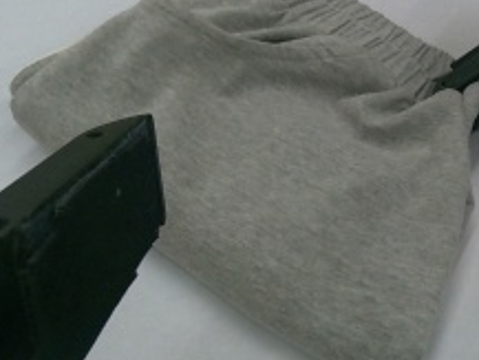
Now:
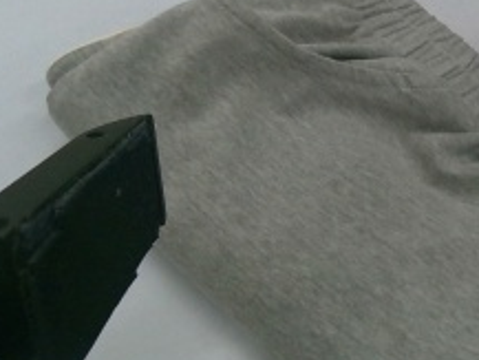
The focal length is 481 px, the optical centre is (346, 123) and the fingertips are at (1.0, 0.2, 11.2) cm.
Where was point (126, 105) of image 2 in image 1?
[81, 102]
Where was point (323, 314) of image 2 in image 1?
[265, 250]
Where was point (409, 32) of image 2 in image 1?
[333, 13]
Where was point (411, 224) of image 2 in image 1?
[341, 170]
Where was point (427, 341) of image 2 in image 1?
[360, 263]
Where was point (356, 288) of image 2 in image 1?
[294, 227]
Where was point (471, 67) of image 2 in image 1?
[391, 37]
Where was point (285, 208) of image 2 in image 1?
[228, 170]
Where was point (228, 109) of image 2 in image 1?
[173, 95]
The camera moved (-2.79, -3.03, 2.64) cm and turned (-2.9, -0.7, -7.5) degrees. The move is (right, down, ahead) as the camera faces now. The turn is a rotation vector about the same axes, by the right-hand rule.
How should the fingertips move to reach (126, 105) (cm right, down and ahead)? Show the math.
Match in image 1: (81, 102)
Lens distortion: small
Corrected for the turn = (81, 102) rotated by (2.9, 0.7, 7.5) degrees = (94, 44)
Disparity in y = 44 - 105 = -61 px
Pixels from centre = 44 - 123 = -79 px
Depth = (focal length * move down - pixels from centre * move ahead) / disparity = (481 * (-3.03) - (-79) * 2.64) / (-61) = (-1457.43 - (-208.56)) / (-61) = -1248.87 / (-61) = 20.5 cm
Right of the camera = (x - centre x) * depth / focal length = (126 - 346) * 20.5 / 481 = -9.4 cm
Down from the camera = (y - centre y) * depth / focal length = (105 - 123) * 20.5 / 481 = -0.8 cm
From the fingertips = (right, down, depth) - fingertips = (-9.4, -0.8, 20.5) - (1.0, 0.2, 11.2) = (-10.4, -1.0, 9.3) cm
Would closing now pinch that exact spot? no
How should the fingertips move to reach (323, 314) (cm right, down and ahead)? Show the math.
Match in image 1: (265, 250)
Lens distortion: small
Corrected for the turn = (265, 250) rotated by (2.9, 0.7, 7.5) degrees = (258, 213)
Disparity in y = 213 - 314 = -101 px
Pixels from centre = 213 - 123 = 90 px
Depth = (focal length * move down - pixels from centre * move ahead) / disparity = (481 * (-3.03) - 90 * 2.64) / (-101) = (-1457.43 - 237.6) / (-101) = -1695.03 / (-101) = 16.8 cm
Right of the camera = (x - centre x) * depth / focal length = (323 - 346) * 16.8 / 481 = -0.8 cm
Down from the camera = (y - centre y) * depth / focal length = (314 - 123) * 16.8 / 481 = 6.7 cm
From the fingertips = (right, down, depth) - fingertips = (-0.8, 6.7, 16.8) - (1.0, 0.2, 11.2) = (-1.8, 6.5, 5.6) cm
Would closing now pinch that exact spot? no
